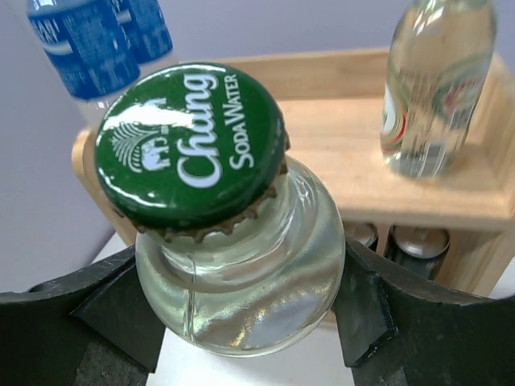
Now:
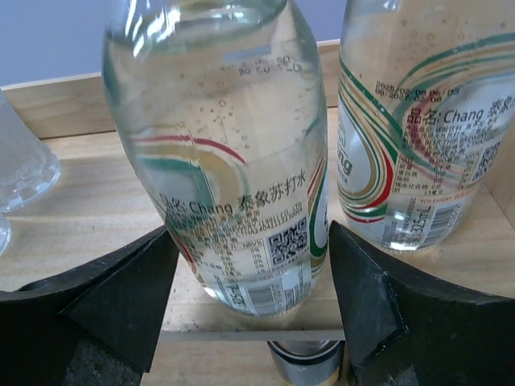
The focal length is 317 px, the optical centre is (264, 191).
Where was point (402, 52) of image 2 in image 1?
[418, 58]
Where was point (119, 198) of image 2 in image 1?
hidden
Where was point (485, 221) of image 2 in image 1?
[475, 169]
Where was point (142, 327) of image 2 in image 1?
on the gripper
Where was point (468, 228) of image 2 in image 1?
[463, 172]
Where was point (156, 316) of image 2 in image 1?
on the gripper
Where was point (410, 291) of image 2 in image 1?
on the gripper
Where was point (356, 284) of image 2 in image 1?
on the gripper
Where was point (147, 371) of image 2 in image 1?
on the gripper
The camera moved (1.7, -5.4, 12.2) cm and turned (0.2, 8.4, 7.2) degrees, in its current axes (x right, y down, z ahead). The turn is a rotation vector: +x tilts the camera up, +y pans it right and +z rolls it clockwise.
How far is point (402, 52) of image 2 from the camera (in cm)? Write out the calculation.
In image 1: (418, 58)
Lens distortion: small
Without the rotation = (418, 58) rotated by (-0.2, -8.4, -7.2) degrees = (348, 52)
Shift in x = 348 − 402 = -54 px
Pixels from centre = 348 − 264 = 84 px
Depth = (focal length × move right − pixels from centre × move ahead) ÷ shift = (317 × 1.7 − 84 × 12.2) ÷ (-54) = (538.9 − 1024.8) ÷ (-54) = -485.9 ÷ (-54) = 9.0 cm
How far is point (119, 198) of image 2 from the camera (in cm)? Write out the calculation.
In image 1: hidden, so can't triangulate
Estimated depth ≈ 22.7 cm
